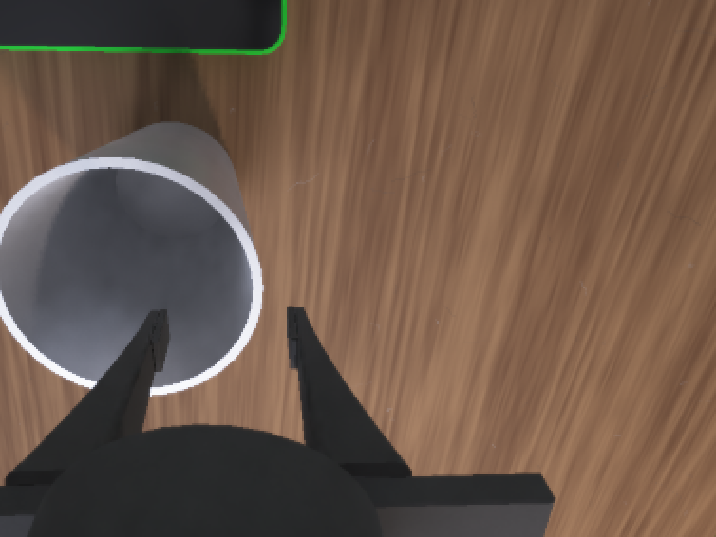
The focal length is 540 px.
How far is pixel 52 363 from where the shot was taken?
0.168 m

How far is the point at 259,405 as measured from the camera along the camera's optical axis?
12.43 inches

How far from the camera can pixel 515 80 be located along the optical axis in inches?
9.83

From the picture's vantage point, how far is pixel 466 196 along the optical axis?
0.895 ft

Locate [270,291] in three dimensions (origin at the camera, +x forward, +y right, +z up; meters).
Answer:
(0.281, -0.047, -0.012)

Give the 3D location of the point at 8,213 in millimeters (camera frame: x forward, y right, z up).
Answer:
(142, -102, 16)

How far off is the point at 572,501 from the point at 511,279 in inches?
7.02

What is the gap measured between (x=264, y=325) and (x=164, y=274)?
0.075m

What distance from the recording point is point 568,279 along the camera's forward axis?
305 mm

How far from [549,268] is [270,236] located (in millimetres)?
144

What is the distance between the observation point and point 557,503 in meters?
0.388

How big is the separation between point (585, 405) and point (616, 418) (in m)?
0.023

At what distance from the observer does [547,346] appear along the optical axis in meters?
0.324

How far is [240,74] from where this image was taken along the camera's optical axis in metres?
0.227
